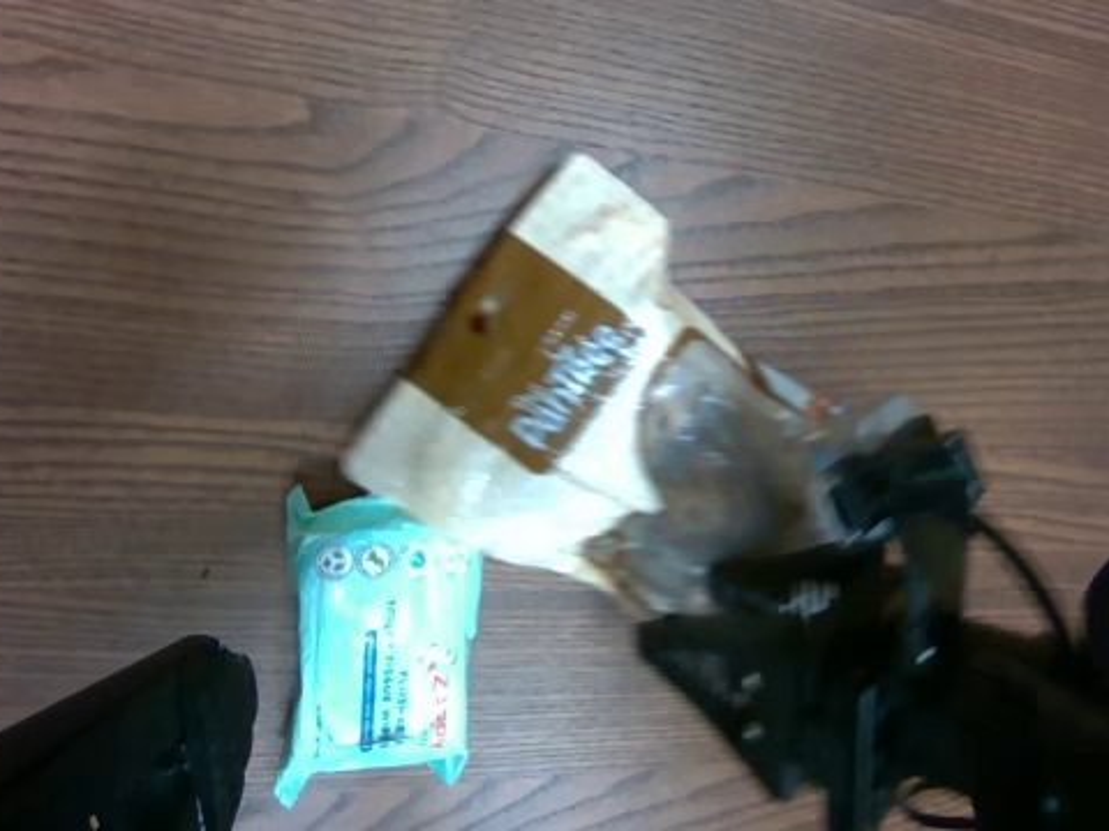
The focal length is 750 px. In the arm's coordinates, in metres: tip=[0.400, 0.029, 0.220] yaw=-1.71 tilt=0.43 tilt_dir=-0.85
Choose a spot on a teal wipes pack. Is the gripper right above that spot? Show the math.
Teal wipes pack: at (386, 578)
Going straight down, the gripper lands at: (442, 433)
Offset right in the picture ≈ -0.022 m
Offset up in the picture ≈ -0.056 m
Picture right, in the arm's axes = (cos(yaw), sin(yaw)) = (cos(-1.71), sin(-1.71)) = (-0.139, -0.990)
Picture up, in the arm's axes = (-sin(yaw), cos(yaw)) = (0.990, -0.139)
Move = offset right * picture right + offset up * picture up = -0.022 * (-0.139, -0.990) + (-0.056) * (0.990, -0.139) = (-0.052, 0.030) m
New position = tip + move = (0.400, 0.029) + (-0.052, 0.030) = (0.348, 0.059) m
Length of the move = sqrt((-0.052)^2 + 0.030^2) = 0.060 m
Lined up (within 0.02 m)? 0.060 >= 0.02, so no
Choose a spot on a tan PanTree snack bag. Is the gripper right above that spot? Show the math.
Tan PanTree snack bag: at (576, 425)
Going straight down, the gripper lands at: (442, 433)
Offset right in the picture ≈ 0.053 m
Offset up in the picture ≈ 0.001 m
Picture right, in the arm's axes = (cos(yaw), sin(yaw)) = (cos(-1.71), sin(-1.71)) = (-0.139, -0.990)
Picture up, in the arm's axes = (-sin(yaw), cos(yaw)) = (0.990, -0.139)
Move = offset right * picture right + offset up * picture up = 0.053 * (-0.139, -0.990) + 0.001 * (0.990, -0.139) = (-0.006, -0.053) m
New position = tip + move = (0.400, 0.029) + (-0.006, -0.053) = (0.394, -0.024) m
Length of the move = sqrt((-0.006)^2 + (-0.053)^2) = 0.053 m
Lined up (within 0.02 m)? 0.053 >= 0.02, so no
